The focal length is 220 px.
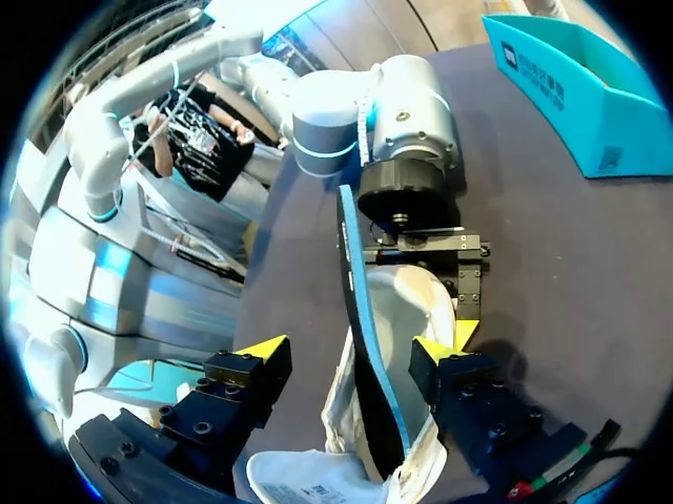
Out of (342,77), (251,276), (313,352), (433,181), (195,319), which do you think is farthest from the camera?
(195,319)

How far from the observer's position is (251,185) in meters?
1.00

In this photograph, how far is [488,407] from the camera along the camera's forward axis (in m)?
0.05

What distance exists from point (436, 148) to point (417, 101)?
6.2 centimetres

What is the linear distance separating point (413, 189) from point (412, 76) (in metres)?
0.19

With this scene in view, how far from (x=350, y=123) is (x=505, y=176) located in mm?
206

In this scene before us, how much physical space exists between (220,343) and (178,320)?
184 millimetres

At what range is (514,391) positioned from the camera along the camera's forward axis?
0.14 meters

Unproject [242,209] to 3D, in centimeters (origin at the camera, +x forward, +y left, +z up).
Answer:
(103.6, 56.7, 25.5)

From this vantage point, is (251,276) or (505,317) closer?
(505,317)

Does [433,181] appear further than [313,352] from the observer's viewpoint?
No

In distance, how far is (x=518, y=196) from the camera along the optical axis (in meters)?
0.20

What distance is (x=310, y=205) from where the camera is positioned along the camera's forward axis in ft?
1.36

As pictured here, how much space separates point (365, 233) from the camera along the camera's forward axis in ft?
1.02

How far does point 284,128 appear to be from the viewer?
12.29 inches

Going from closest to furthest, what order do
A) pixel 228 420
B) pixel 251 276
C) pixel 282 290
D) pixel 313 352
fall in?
1. pixel 228 420
2. pixel 313 352
3. pixel 282 290
4. pixel 251 276

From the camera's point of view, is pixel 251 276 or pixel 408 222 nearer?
pixel 408 222

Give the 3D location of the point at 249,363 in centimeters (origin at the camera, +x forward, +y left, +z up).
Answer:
(7.3, 4.0, -4.1)

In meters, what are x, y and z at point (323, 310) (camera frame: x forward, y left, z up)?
(0.305, 0.039, -0.073)

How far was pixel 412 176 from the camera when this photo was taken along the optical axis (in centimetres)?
13.4

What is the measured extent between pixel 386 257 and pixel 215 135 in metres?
1.12

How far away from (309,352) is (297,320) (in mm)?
56

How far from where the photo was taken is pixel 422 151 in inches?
7.54
